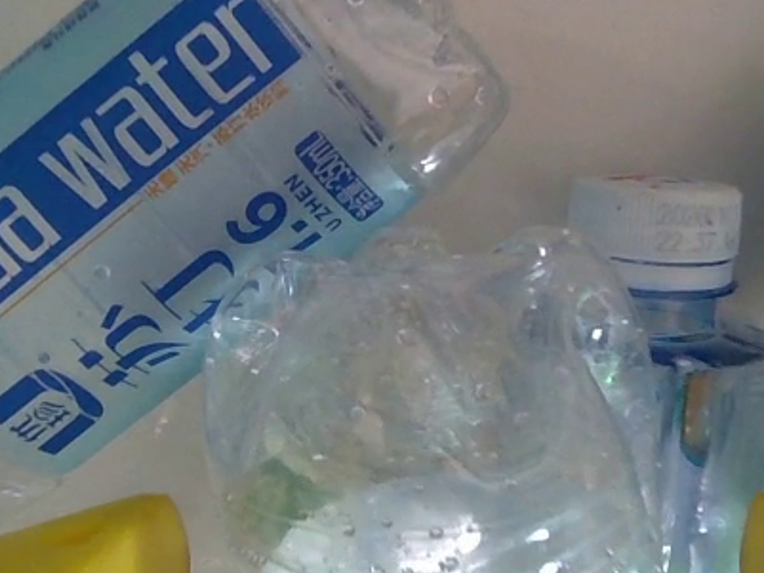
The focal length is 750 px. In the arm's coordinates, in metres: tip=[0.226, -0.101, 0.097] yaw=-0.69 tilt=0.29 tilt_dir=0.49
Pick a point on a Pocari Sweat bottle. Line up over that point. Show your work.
Pocari Sweat bottle: at (473, 526)
Spot straight below the gripper: (463, 532)
Offset right in the image ≈ 0.002 m
Offset up in the image ≈ 0.001 m
Image right, in the arm's axes = (cos(yaw), sin(yaw)) = (cos(-0.69), sin(-0.69)) = (0.771, -0.637)
Image up, in the arm's axes = (-sin(yaw), cos(yaw)) = (0.637, 0.771)
Move = offset right × image right + offset up × image up = 0.002 × (0.771, -0.637) + 0.001 × (0.637, 0.771) = (0.002, -0.001) m
Target = tip + move = (0.226, -0.101) + (0.002, -0.001) = (0.228, -0.102) m
Length of the move = √(0.002² + (-0.001)²) = 0.002 m
Lined up before the move (within 0.02 m)? 0.002 < 0.02, so yes
